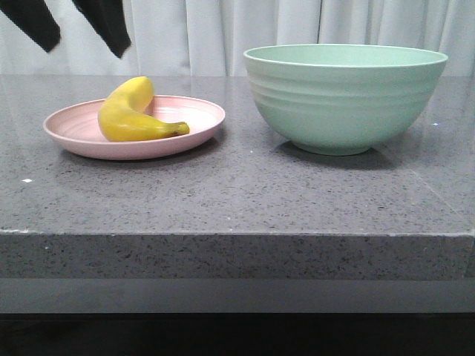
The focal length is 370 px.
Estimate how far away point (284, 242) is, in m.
0.252
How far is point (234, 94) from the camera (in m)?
0.856
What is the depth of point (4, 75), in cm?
84.8
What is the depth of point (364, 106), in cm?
30.7
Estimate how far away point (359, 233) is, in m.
0.250
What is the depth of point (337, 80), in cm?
29.5
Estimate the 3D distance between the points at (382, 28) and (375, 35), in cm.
4.0
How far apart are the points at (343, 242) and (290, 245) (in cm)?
3.6
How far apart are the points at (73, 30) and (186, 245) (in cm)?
74.6
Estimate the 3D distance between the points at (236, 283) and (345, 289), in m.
0.088
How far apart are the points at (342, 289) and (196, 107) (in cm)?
30.5
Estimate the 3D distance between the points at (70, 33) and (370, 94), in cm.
74.7
